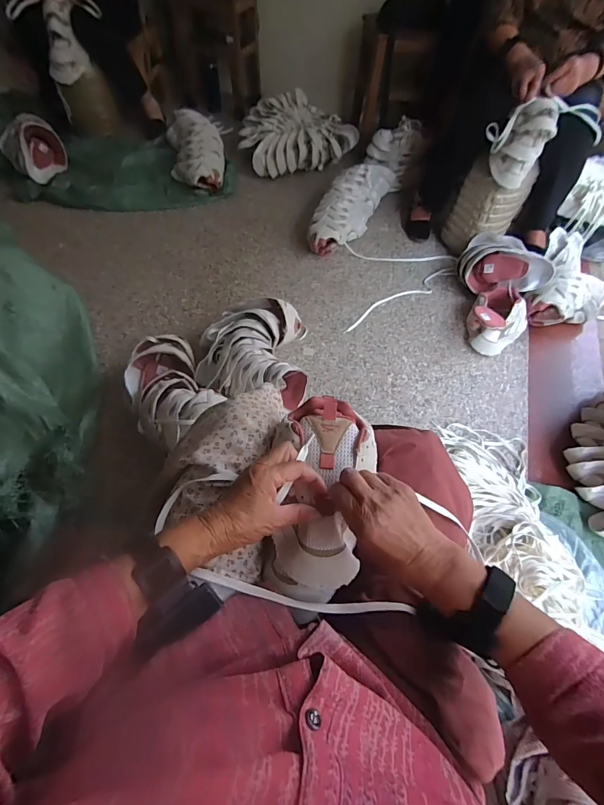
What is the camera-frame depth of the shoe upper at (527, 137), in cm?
108.5
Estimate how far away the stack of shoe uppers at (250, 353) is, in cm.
99.8
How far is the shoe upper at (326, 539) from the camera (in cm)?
44.4
